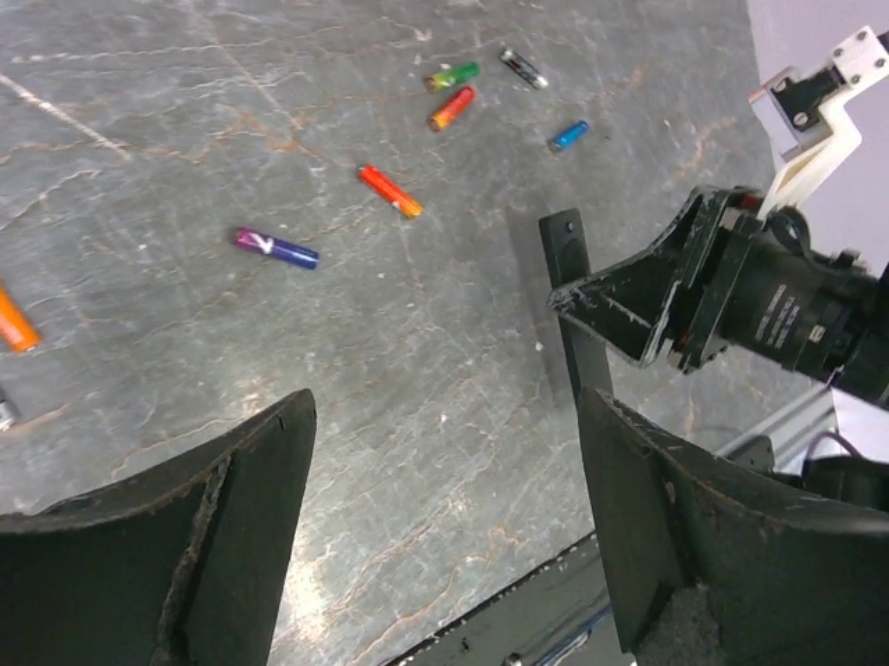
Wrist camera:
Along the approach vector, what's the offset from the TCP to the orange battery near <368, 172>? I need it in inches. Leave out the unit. 7.6
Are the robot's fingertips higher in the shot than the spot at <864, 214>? no
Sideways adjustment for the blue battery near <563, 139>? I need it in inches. right by 3.5
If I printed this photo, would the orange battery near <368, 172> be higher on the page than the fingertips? yes
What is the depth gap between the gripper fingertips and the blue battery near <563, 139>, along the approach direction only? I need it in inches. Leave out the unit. 12.0
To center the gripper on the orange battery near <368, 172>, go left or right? left
